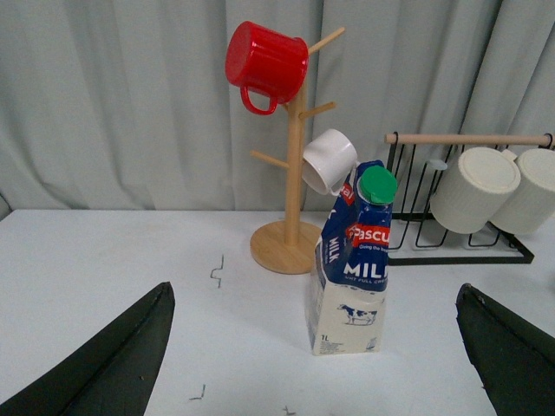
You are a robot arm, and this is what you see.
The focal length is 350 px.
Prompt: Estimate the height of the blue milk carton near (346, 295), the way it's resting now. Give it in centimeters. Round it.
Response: approx. 21 cm

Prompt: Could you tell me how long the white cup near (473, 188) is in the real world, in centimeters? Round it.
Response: approx. 13 cm

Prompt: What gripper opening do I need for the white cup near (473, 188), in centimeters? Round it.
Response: approx. 8 cm

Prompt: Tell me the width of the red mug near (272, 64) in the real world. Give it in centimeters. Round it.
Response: approx. 9 cm

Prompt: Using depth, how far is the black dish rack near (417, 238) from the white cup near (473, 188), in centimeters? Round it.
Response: approx. 15 cm

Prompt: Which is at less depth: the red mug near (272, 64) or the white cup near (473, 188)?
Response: the red mug

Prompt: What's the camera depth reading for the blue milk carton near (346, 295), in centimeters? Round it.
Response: approx. 32 cm

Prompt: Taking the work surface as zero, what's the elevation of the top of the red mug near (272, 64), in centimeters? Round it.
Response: approx. 30 cm

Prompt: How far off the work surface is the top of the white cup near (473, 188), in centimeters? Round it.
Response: approx. 17 cm

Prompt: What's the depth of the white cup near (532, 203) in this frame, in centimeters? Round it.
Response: approx. 44 cm

